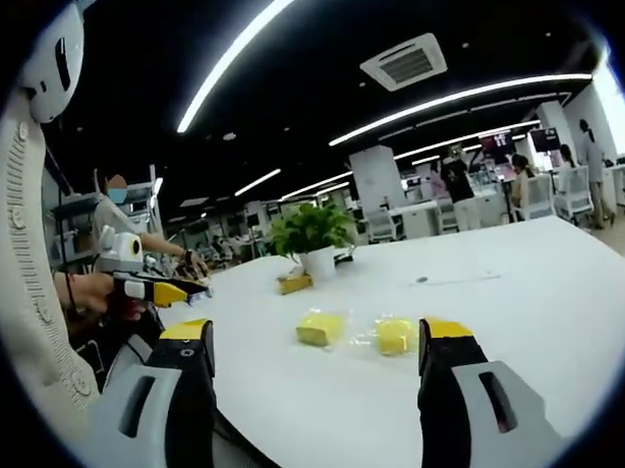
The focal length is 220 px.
**Question:** How far off is the plant seen at x=313, y=232 from whoever took this picture?
A: 2921mm
B: 1556mm
C: 829mm
**Answer:** C

**Question:** I want to know how far the spot at x=468, y=108 is from the camera.
A: 15790mm
B: 3533mm
C: 1671mm
D: 7470mm
**Answer:** B

**Question:** I need the actual distance from the spot at x=307, y=220 to the spot at x=468, y=108, not the on-screen one.
A: 5547mm
B: 11451mm
**Answer:** A

**Question:** Estimate depth: the squarish block seen at x=321, y=326.
A: 429mm
B: 199mm
**Answer:** A

**Question:** Which is farther from the spot the photo was taken from, the spot at x=363, y=255 or the spot at x=362, y=152?
A: the spot at x=362, y=152
B: the spot at x=363, y=255
**Answer:** A

**Question:** Let me check the distance from the squarish block seen at x=321, y=326 to the plant seen at x=313, y=232.
A: 291mm
B: 189mm
C: 448mm
**Answer:** C

